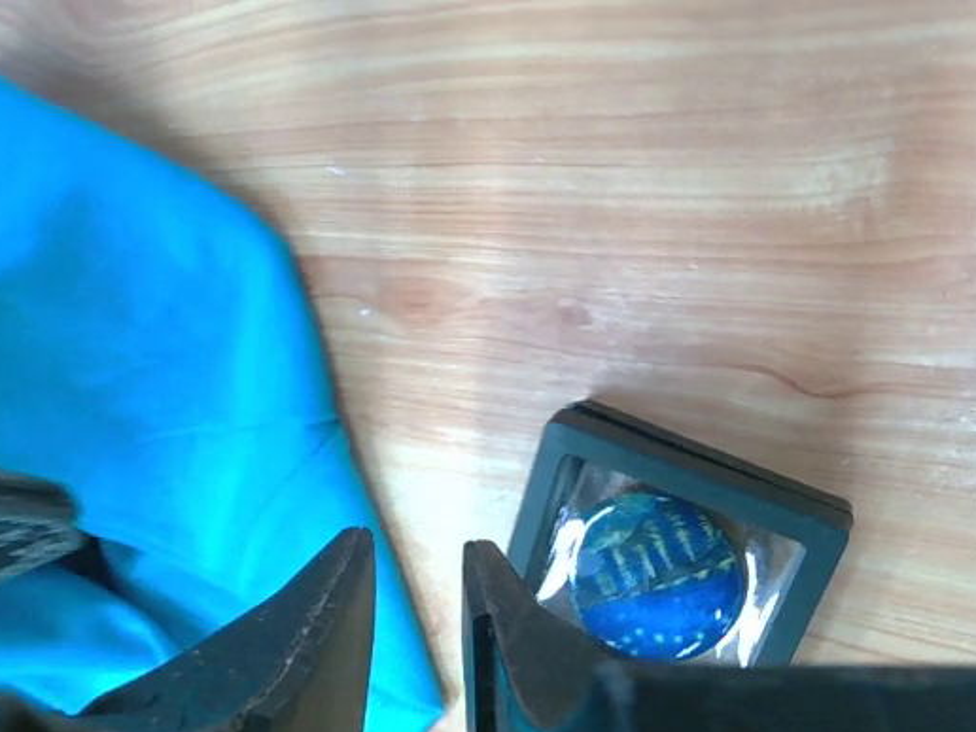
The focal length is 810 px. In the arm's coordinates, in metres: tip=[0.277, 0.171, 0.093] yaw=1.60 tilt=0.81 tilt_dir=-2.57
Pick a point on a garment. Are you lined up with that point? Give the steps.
Garment: pixel (40, 320)
Spot straight below the gripper: (536, 481)
Offset right in the picture ≈ -0.143 m
Offset up in the picture ≈ 0.038 m
Picture right, in the arm's axes = (cos(yaw), sin(yaw)) = (cos(1.60), sin(1.60)) = (-0.029, 1.000)
Picture up, in the arm's axes = (-sin(yaw), cos(yaw)) = (-1.000, -0.029)
Move = offset right × picture right + offset up × picture up = -0.143 × (-0.029, 1.000) + 0.038 × (-1.000, -0.029) = (-0.034, -0.144) m
Goal = tip + move = (0.277, 0.171) + (-0.034, -0.144) = (0.243, 0.027) m
Distance to move = √((-0.034)² + (-0.144)²) = 0.148 m
Lined up (within 0.02 m)? 0.148 ≥ 0.02, so no
